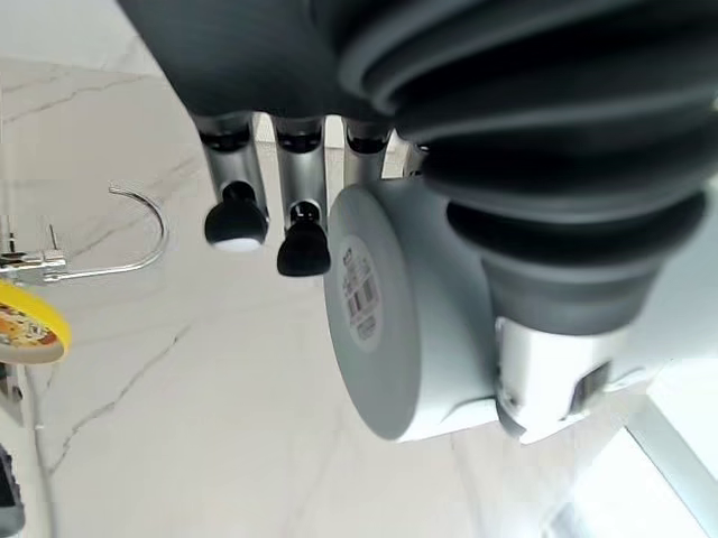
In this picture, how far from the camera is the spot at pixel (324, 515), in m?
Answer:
About 0.668m from the camera.
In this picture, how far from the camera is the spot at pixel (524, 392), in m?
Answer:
About 0.085m from the camera.
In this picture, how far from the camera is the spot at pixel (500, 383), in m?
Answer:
About 0.092m from the camera.
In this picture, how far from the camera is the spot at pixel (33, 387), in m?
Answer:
About 0.580m from the camera.
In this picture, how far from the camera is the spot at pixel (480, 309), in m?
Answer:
About 0.089m from the camera.
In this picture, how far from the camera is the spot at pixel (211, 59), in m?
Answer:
About 0.069m from the camera.
